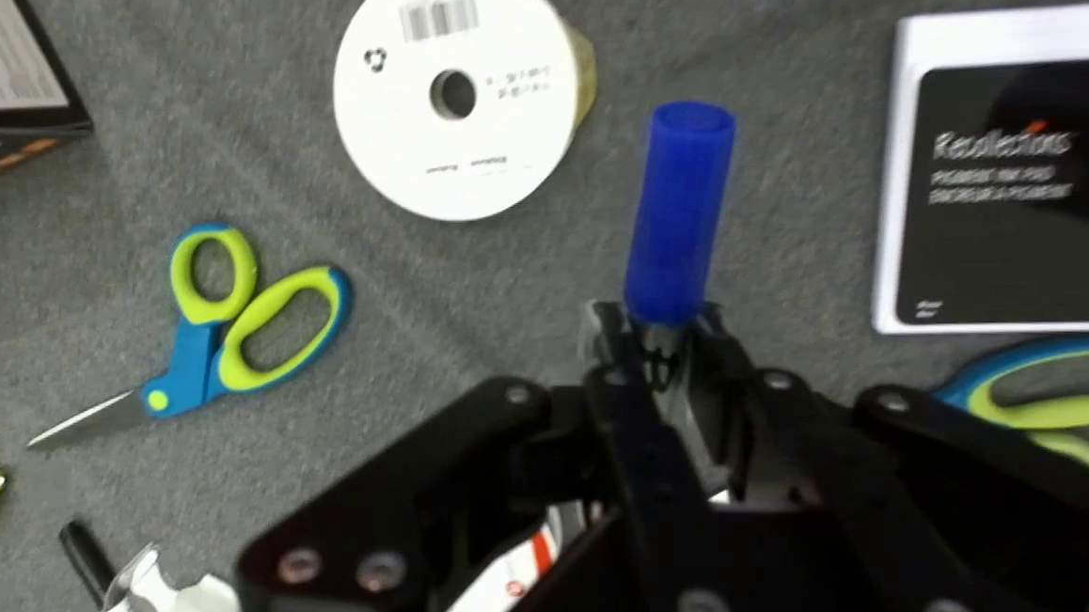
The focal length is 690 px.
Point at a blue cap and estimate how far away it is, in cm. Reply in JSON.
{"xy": [690, 148], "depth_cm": 13.9}
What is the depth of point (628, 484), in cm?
9.1
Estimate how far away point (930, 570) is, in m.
0.075
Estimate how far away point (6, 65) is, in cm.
29.3
